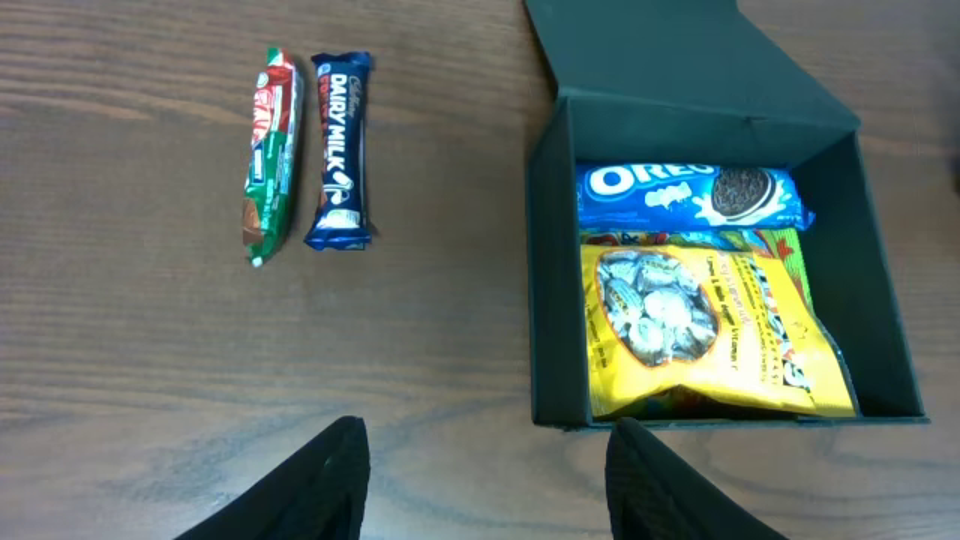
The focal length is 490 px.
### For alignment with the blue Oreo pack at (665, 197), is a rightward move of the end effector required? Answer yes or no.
yes

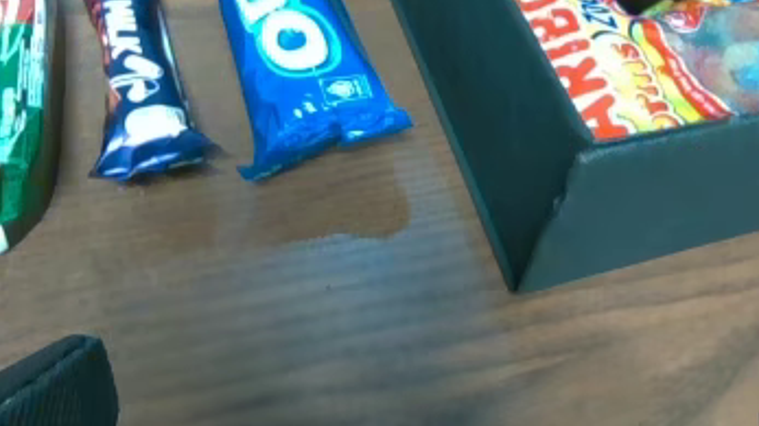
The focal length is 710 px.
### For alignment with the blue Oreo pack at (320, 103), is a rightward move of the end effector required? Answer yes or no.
no

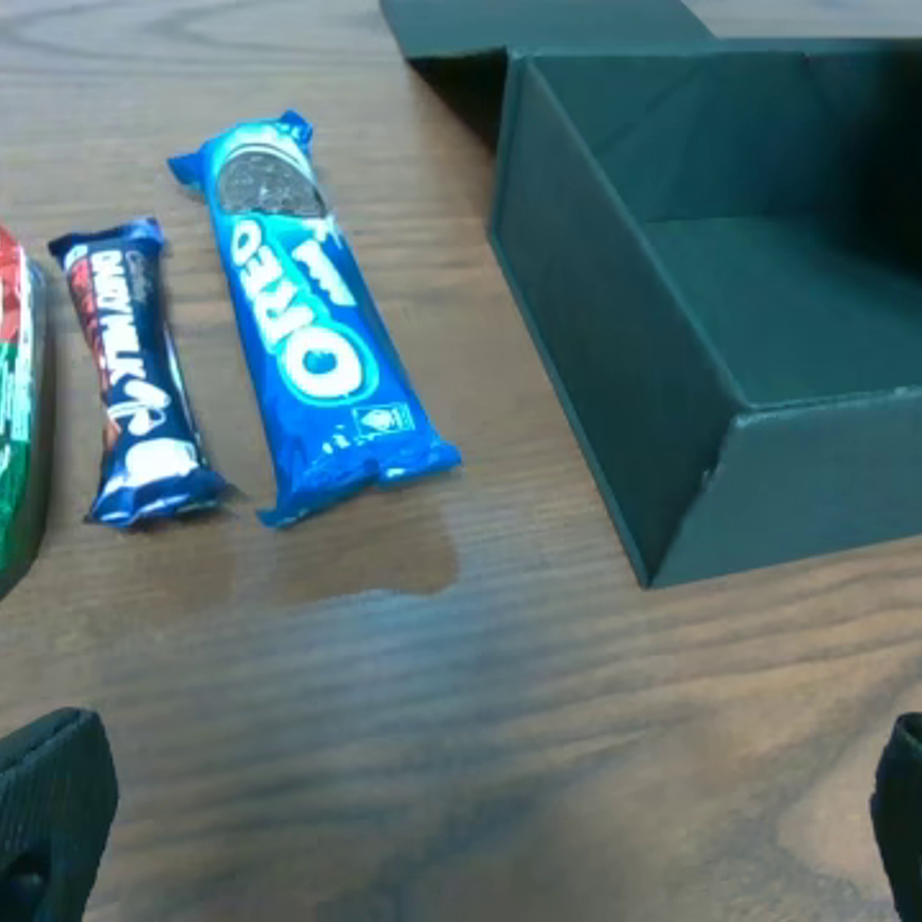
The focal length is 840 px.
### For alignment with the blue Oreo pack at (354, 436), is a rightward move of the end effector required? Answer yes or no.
no

